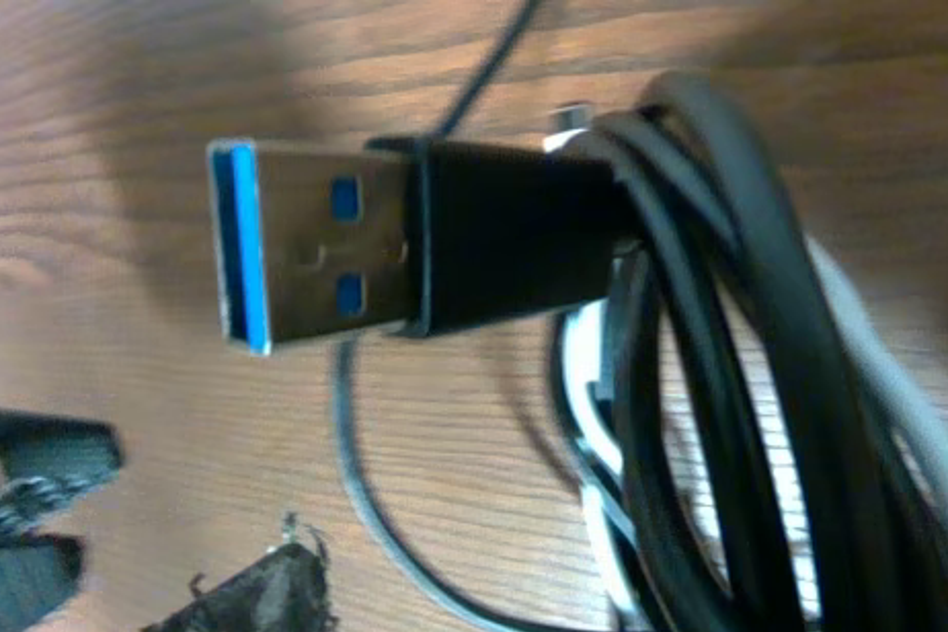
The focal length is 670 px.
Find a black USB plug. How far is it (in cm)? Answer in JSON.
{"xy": [421, 237], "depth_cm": 8.2}
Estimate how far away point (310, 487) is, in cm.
23.5
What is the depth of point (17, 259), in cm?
32.8
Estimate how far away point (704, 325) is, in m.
0.082
